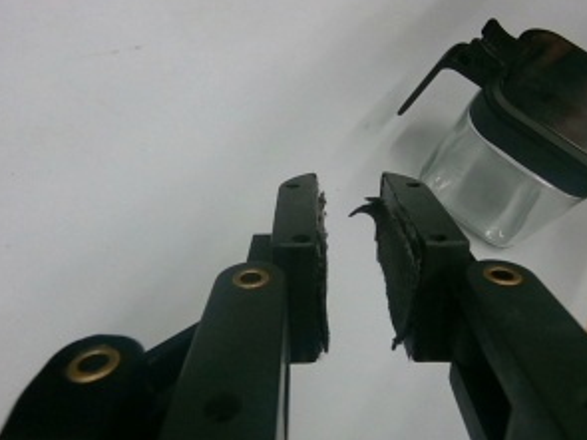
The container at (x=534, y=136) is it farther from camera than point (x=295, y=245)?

yes

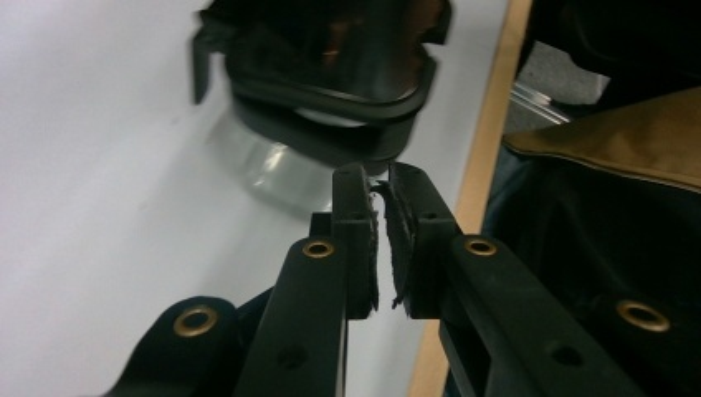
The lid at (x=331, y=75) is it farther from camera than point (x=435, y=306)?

yes

